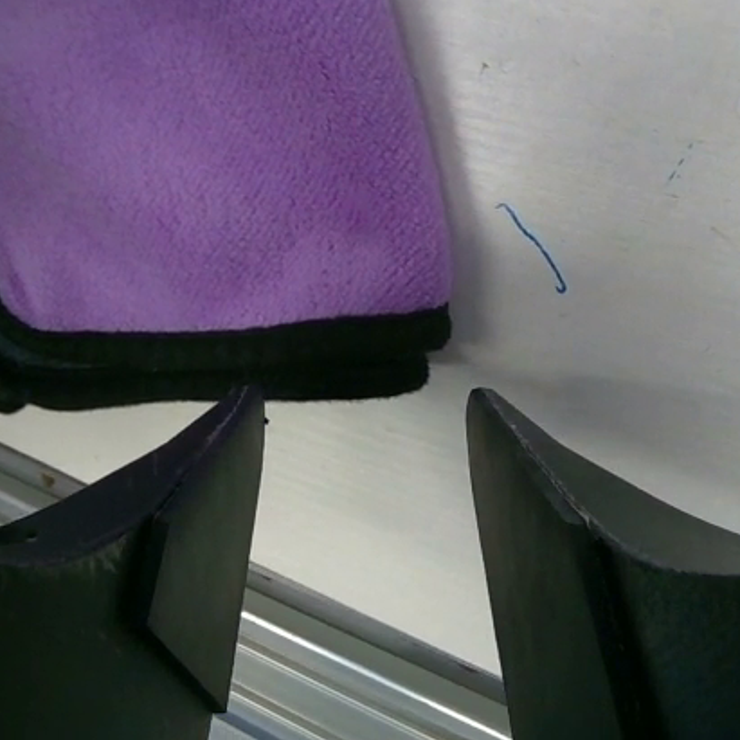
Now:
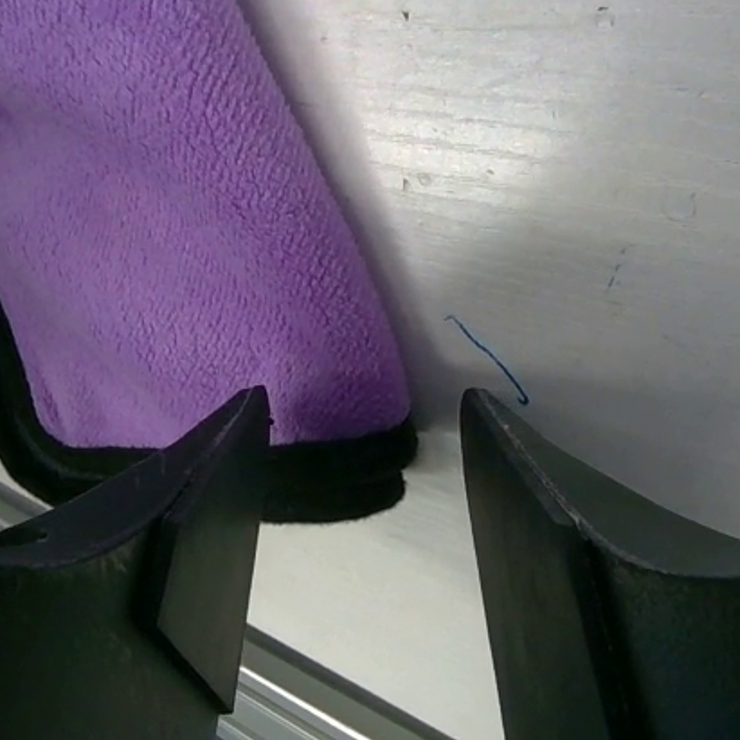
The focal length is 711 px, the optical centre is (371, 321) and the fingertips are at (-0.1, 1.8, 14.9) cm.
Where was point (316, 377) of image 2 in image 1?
[363, 254]
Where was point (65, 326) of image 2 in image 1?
[54, 195]
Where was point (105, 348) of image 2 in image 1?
[116, 215]
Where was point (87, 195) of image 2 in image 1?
[120, 47]
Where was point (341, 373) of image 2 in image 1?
[396, 249]
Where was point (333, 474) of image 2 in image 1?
[379, 347]
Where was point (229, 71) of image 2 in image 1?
out of view
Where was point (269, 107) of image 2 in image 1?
out of view
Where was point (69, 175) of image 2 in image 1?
[100, 23]
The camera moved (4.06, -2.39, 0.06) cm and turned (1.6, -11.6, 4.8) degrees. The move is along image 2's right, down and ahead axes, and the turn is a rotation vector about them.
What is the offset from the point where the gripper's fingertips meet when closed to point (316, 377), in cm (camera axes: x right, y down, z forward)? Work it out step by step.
In image 1: (363, 254)
Lens distortion: small
Without the rotation = (363, 254) rotated by (-1.6, 11.6, -4.8) degrees = (503, 268)
Disparity in x = 503 − 316 = 187 px
Pixels from centre = 503 − 371 = 132 px
Depth = (focal length × move right − pixels from centre × move ahead) / disparity = (711 × 4.06 − 132 × 0.06) / 187 = (2886.66 − 7.92) / 187 = 2878.74 / 187 = 15.4 cm
Right of the camera = (x − centre x) × depth / focal length = (316 − 371) × 15.4 / 711 = -1.2 cm
Down from the camera = (y − centre y) × depth / focal length = (377 − 321) × 15.4 / 711 = 1.2 cm
From the fingertips = (right, down, depth) − fingertips = (-1.2, 1.2, 15.4) − (-0.1, 1.8, 14.9) = (-1.1, -0.6, 0.5) cm
Between the fingers? maybe
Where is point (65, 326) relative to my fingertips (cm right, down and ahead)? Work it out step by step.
In image 1: (54, 195)
Lens distortion: small
Without the rotation = (54, 195) rotated by (-1.6, 11.6, -4.8) degrees = (207, 242)
Disparity in x = 207 − 65 = 142 px
Pixels from centre = 207 − 371 = -164 px
Depth = (focal length × move right − pixels from centre × move ahead) / disparity = (711 × 4.06 − (-164) × 0.06) / 142 = (2886.66 − (-9.84)) / 142 = 2896.5 / 142 = 20.4 cm
Right of the camera = (x − centre x) × depth / focal length = (65 − 371) × 20.4 / 711 = -8.8 cm
Down from the camera = (y − centre y) × depth / focal length = (326 − 321) × 20.4 / 711 = 0.1 cm
From the fingertips = (right, down, depth) − fingertips = (-8.8, 0.1, 20.4) − (-0.1, 1.8, 14.9) = (-8.7, -1.7, 5.5) cm
Between the fingers? no
